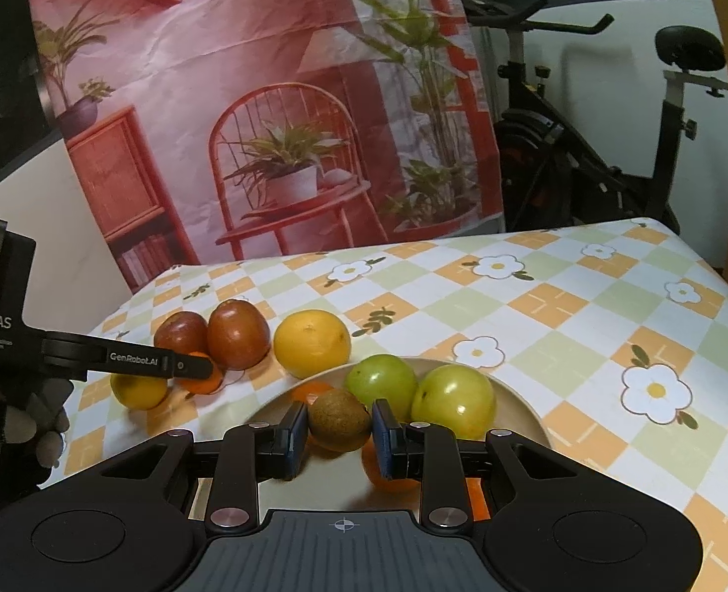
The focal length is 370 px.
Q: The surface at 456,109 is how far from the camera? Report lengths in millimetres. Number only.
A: 1078
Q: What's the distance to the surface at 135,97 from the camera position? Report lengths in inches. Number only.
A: 27.5
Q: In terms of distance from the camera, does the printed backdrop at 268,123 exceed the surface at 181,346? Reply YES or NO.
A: YES
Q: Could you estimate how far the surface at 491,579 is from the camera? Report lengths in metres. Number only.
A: 0.040
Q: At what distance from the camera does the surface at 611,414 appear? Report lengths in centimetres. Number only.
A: 18.5
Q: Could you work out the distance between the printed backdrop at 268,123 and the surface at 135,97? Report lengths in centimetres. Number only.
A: 36.5
